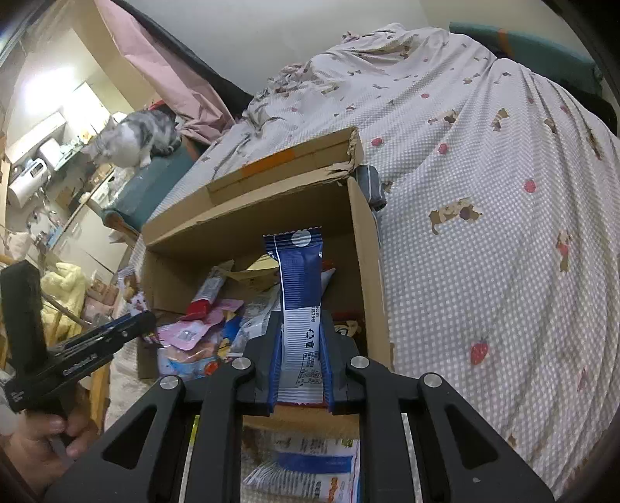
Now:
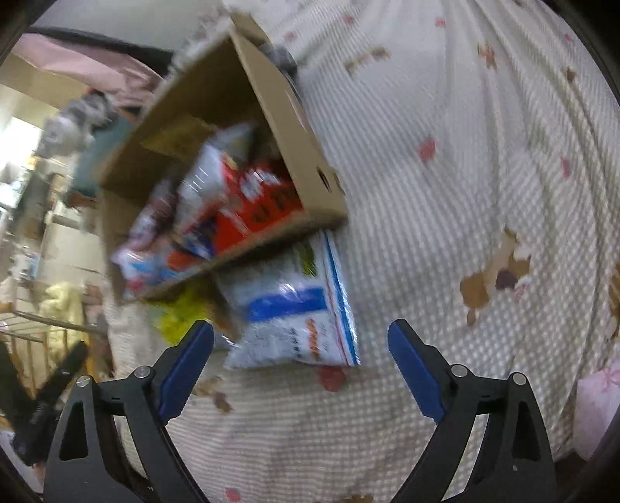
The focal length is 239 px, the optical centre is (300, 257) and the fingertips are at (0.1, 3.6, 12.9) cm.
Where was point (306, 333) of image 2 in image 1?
[328, 486]
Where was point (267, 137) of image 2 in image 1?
[342, 283]
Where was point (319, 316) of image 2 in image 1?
[343, 476]
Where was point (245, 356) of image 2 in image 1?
[269, 486]
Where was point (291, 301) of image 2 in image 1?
[323, 462]
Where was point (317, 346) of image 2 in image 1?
[333, 495]
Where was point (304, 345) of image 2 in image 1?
[324, 493]
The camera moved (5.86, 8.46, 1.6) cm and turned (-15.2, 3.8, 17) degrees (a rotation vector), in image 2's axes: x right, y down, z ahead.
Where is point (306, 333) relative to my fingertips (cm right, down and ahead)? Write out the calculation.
Match in image 1: (328, 486)
Lens distortion: too large to triangulate
Estimated depth: about 15.8 cm
Right of the camera: about 0.4 cm
Down from the camera: about 5.2 cm
Offset = (right, down, depth) - fingertips = (0.4, 5.2, 15.8) - (0.1, 3.6, 12.9) = (0.3, 1.6, 2.9) cm
Between the fingers? no
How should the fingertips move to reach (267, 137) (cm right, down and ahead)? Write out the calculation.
Match in image 1: (342, 283)
Lens distortion: too large to triangulate
Estimated depth: about 23.2 cm
Right of the camera: about -3.5 cm
Down from the camera: about -12.9 cm
Offset = (right, down, depth) - fingertips = (-3.5, -12.9, 23.2) - (0.1, 3.6, 12.9) = (-3.6, -16.5, 10.3) cm
Between the fingers? no
